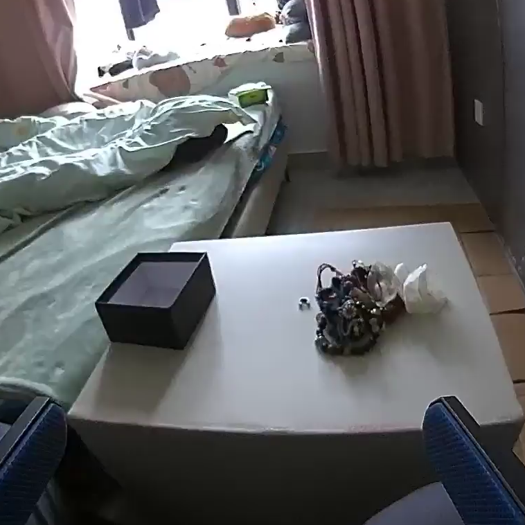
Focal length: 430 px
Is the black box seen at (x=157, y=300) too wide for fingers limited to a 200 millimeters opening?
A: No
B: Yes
A
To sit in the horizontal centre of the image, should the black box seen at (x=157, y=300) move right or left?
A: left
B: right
B
